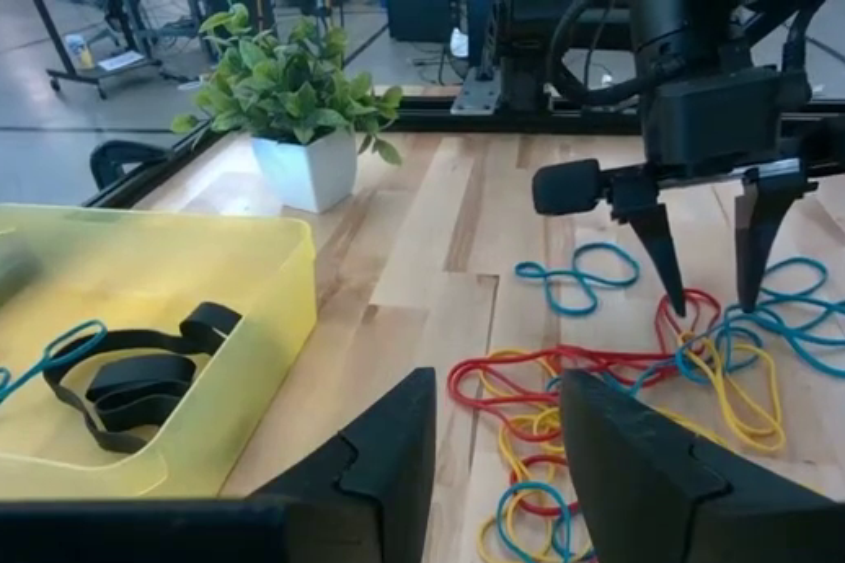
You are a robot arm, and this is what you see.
[INFO] remaining end effector advance to the translucent yellow bin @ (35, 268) (mm): 275
[INFO] lateral move to align with the translucent yellow bin (mm): 321 left
